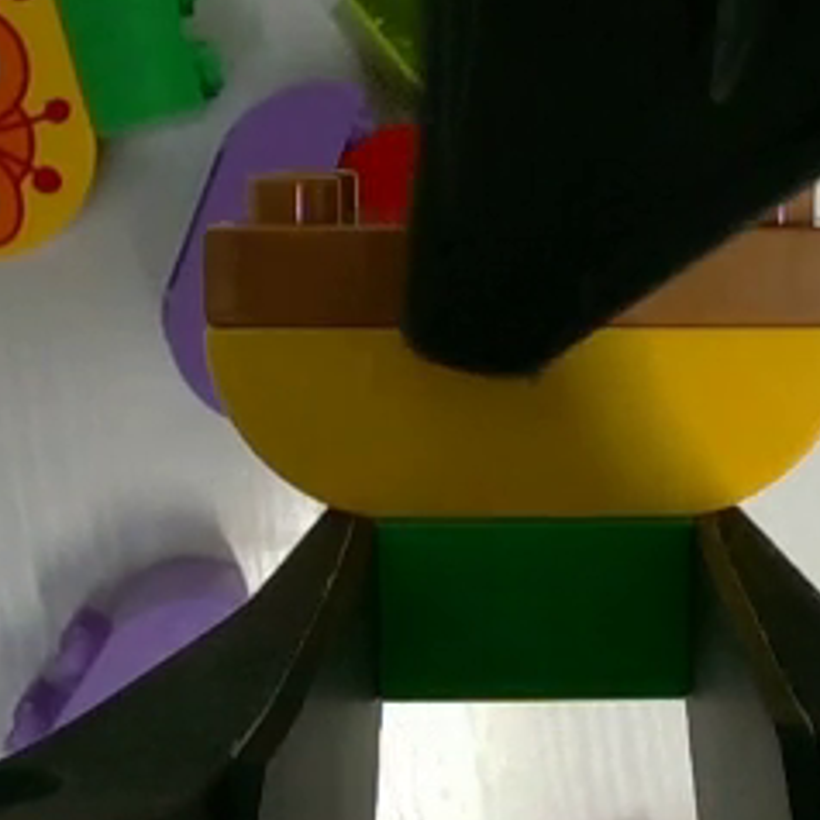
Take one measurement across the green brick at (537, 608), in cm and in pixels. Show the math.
Actual size ~ 1.8 cm
Endpoints: (537, 521), (537, 697)
Apparent size = 697 - 521 = 176 px
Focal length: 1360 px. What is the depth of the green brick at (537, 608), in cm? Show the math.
Depth = focal length * actual size / apparent size = 1360 * 1.8 / 176 = 13.9 cm
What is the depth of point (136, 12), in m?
0.23
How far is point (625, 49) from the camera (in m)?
0.09
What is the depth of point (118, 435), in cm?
26.3
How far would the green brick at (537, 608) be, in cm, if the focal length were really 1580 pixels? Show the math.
Depth = focal length * actual size / apparent size = 1580 * 1.8 / 176 = 16.2 cm
